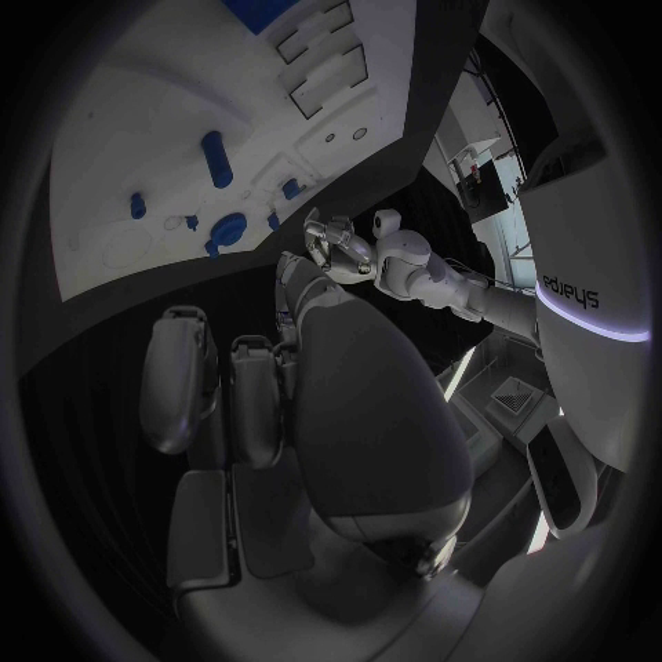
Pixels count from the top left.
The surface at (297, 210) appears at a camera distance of 0.36 meters.
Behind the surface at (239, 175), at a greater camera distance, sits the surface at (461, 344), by 1.08 meters.
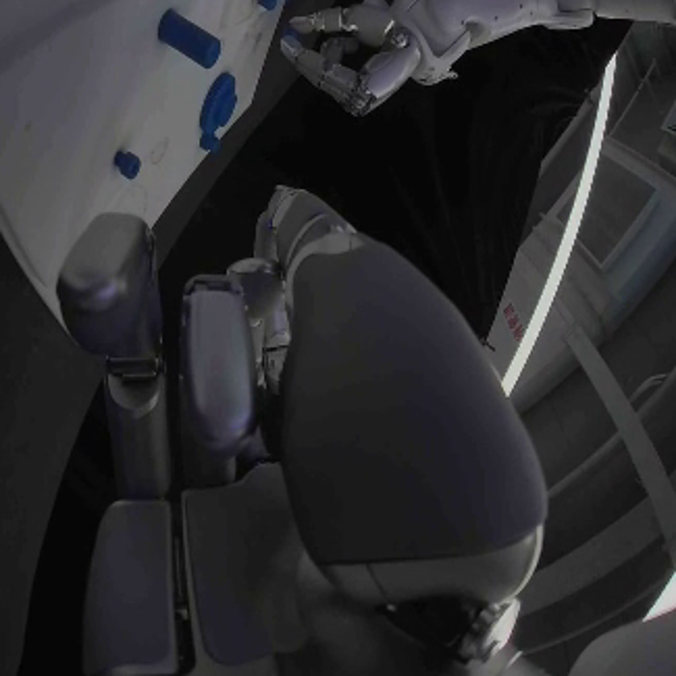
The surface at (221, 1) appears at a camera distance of 0.14 meters.
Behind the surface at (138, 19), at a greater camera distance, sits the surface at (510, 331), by 2.22 meters.
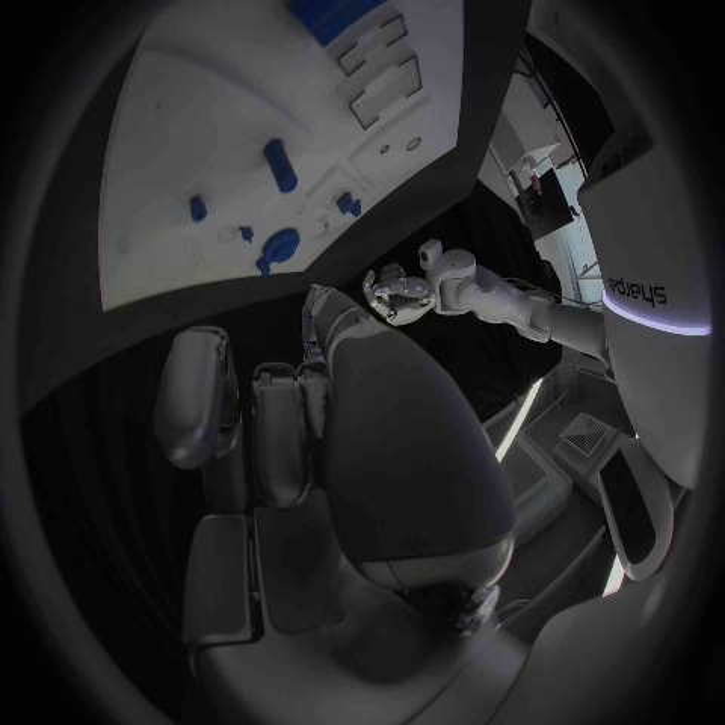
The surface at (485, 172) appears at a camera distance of 1.07 meters.
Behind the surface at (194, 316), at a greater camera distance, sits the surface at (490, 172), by 0.76 meters.
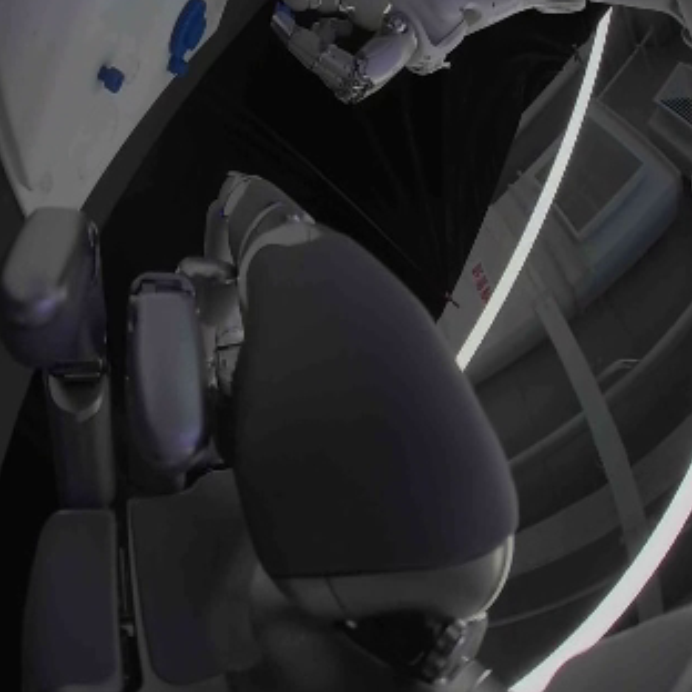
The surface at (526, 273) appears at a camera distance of 2.42 meters.
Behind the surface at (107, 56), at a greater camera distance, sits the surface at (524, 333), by 2.41 meters.
